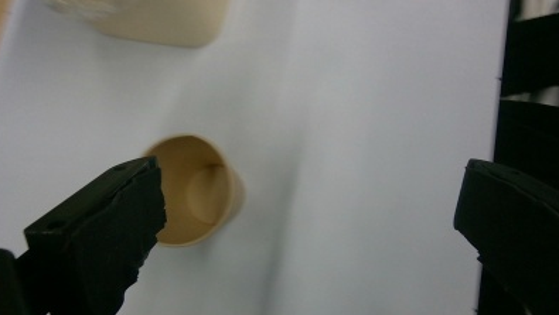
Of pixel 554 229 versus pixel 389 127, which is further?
pixel 389 127

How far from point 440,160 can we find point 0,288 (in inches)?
11.28

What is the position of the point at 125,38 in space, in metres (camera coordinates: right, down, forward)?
(-0.157, -0.121, 0.311)

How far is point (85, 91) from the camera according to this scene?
31.1cm

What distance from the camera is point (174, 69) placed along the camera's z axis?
30.4 centimetres

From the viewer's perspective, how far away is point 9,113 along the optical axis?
0.32 metres

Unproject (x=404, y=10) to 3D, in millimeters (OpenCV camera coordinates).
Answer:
(118, -140, 290)

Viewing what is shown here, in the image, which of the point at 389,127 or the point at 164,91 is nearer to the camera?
the point at 389,127

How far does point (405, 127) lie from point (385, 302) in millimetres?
151

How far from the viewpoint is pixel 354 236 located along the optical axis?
265 millimetres

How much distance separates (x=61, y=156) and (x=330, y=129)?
10.42 inches

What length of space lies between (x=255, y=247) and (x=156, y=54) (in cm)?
21.4

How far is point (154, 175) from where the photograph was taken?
8.6cm

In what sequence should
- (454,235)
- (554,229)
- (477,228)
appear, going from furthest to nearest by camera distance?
(454,235) > (477,228) > (554,229)

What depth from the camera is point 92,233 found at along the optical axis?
62mm

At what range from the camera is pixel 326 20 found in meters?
0.30

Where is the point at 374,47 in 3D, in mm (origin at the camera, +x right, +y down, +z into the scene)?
(89, -104, 287)

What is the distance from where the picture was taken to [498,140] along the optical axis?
0.892 feet

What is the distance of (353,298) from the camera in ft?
0.84

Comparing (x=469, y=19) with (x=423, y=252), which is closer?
(x=423, y=252)

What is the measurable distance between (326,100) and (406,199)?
11.3 cm

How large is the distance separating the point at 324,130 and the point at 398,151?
0.07 metres

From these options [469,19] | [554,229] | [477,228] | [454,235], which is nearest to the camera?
[554,229]
